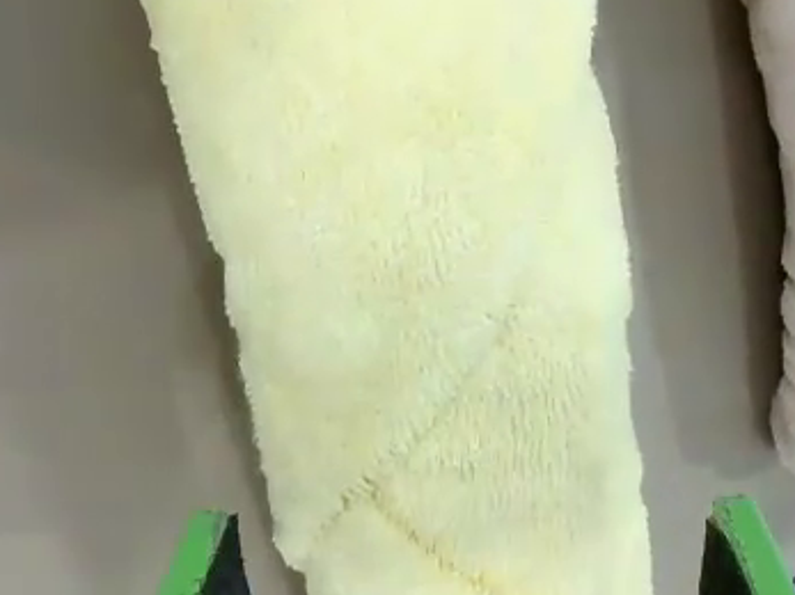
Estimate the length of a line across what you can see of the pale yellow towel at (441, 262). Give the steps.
Real size: about 7.3 cm
Edges: (224, 289), (627, 239)
Apparent size = sqrt((627 - 224)^2 + (289 - 239)^2) = 406 px
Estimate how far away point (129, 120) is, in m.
0.159
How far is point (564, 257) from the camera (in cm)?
13.7
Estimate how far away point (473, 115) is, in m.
0.122
